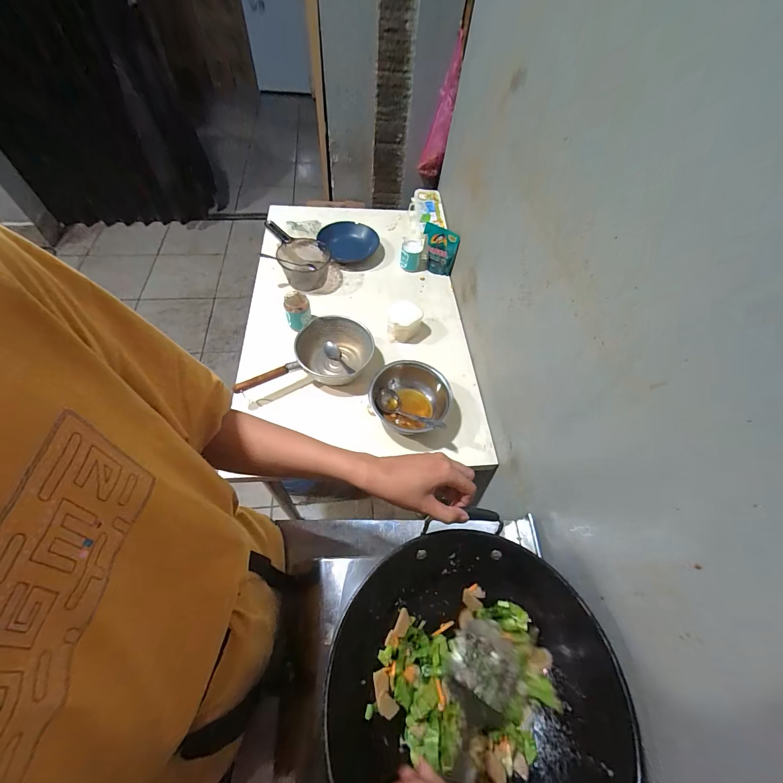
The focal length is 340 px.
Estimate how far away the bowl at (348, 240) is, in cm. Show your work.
Edge pixels: (316, 239), (379, 239)
Real span ≈ 20.5 cm
Apparent span = 379 - 316 = 63 px
Depth = focal length · real span / apparent span = 340 · 20.5 / 63 = 110.6 cm
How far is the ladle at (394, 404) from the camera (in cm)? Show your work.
Edge pixels: (382, 390), (441, 427)
Real span ≈ 15.9 cm
Apparent span = √((441 - 382)² + (427 - 390)²) = 70 px
Depth = focal length · real span / apparent span = 340 · 15.9 / 70 = 77.2 cm
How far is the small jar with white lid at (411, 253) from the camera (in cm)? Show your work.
Edge pixels: (413, 239), (409, 272)
Real span ≈ 10.6 cm
Apparent span = √((413 - 409)² + (272 - 239)²) = 33 px
Depth = focal length · real span / apparent span = 340 · 10.6 / 33 = 109.2 cm
